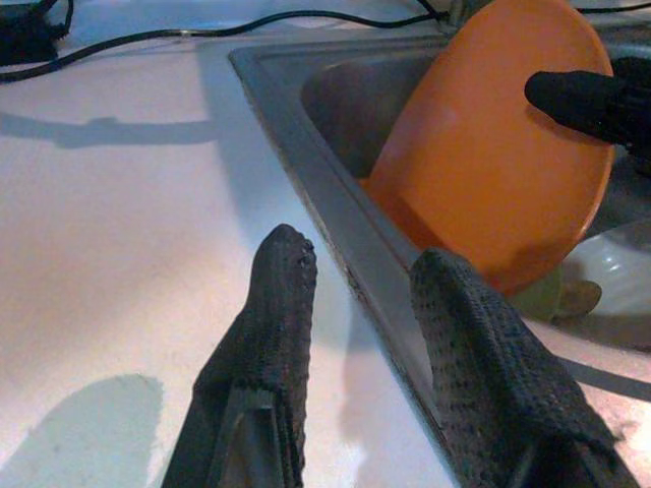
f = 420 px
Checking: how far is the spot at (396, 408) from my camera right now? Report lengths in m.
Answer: I'd estimate 0.128 meters.
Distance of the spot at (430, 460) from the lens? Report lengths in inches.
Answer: About 4.6 inches from the camera.
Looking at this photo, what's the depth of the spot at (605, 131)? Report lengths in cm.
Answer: The depth is 19.8 centimeters.
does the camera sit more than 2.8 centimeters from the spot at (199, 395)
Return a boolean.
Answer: True
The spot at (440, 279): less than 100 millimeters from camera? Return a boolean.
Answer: True
